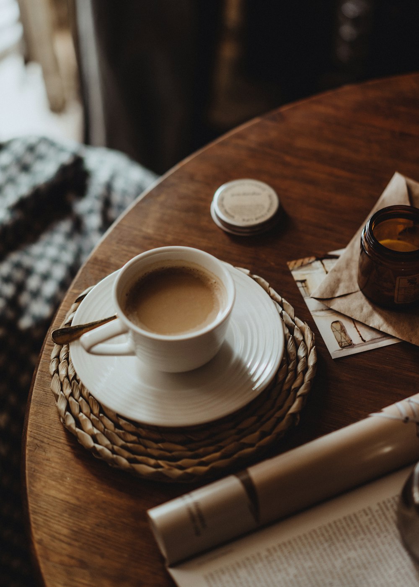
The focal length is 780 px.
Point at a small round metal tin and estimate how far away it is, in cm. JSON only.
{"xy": [245, 207], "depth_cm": 67.2}
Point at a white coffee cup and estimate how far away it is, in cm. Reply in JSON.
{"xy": [157, 341], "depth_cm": 50.2}
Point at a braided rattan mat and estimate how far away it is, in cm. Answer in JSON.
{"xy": [190, 441], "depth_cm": 52.7}
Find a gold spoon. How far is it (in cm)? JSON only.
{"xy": [76, 330], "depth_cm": 55.4}
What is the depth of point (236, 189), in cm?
69.5
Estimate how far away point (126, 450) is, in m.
0.522
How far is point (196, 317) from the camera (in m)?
0.548
